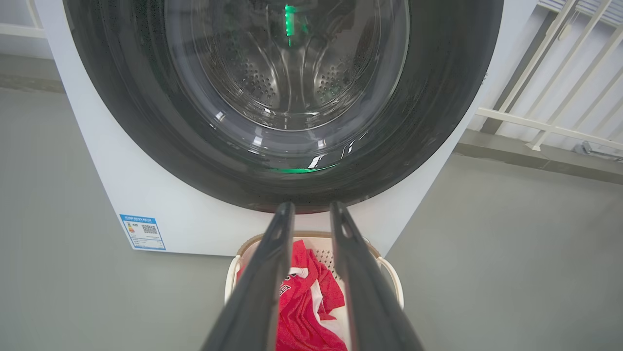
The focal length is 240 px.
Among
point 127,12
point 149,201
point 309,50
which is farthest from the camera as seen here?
point 149,201

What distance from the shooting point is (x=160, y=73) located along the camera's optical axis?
0.323 metres

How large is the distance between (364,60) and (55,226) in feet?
2.814

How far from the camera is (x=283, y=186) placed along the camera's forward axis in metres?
0.413

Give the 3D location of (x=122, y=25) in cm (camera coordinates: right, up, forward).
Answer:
(-23.1, 20.0, 27.9)

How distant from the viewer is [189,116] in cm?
35.8

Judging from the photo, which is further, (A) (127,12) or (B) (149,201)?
(B) (149,201)

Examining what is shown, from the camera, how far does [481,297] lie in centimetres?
67.3

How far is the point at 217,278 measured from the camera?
58.1 centimetres

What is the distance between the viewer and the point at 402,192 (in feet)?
1.586

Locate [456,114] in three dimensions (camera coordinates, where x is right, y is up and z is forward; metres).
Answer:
(0.205, 0.104, 0.334)

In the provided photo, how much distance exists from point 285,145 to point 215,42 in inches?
7.39

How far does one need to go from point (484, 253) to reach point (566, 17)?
127.7 cm

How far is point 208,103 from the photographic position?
14.99 inches

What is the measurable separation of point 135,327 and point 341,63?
631 mm

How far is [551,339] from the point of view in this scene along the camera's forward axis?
60.0 centimetres

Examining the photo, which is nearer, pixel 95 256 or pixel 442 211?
pixel 95 256

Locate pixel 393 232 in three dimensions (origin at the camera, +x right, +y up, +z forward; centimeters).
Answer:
(19.2, -10.4, 55.9)

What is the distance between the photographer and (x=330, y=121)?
419mm

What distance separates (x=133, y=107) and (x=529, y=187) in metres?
1.720

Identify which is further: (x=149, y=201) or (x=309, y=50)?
(x=149, y=201)

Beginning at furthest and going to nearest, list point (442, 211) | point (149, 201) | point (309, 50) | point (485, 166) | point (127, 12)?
point (485, 166) → point (442, 211) → point (149, 201) → point (309, 50) → point (127, 12)

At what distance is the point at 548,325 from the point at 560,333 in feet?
0.108
